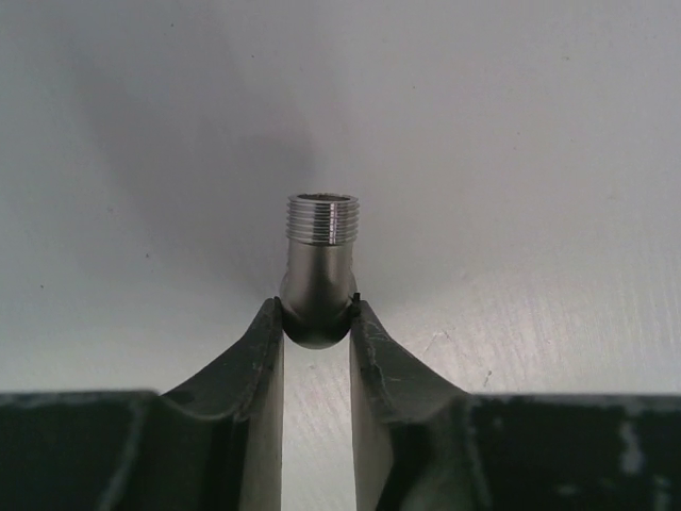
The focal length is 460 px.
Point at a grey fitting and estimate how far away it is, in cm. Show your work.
Position in the image: (324, 213)
Edge pixels: (287, 270), (352, 272)
Size in pixels = sqrt((352 - 287)^2 + (272 - 270)^2) = 65 px
Physical size: about 1.8 cm
Depth = focal length * physical size / size in pixels = 460 * 1.8 / 65 = 12.7 cm
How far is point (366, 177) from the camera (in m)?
0.145
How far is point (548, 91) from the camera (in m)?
0.139
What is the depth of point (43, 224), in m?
0.148
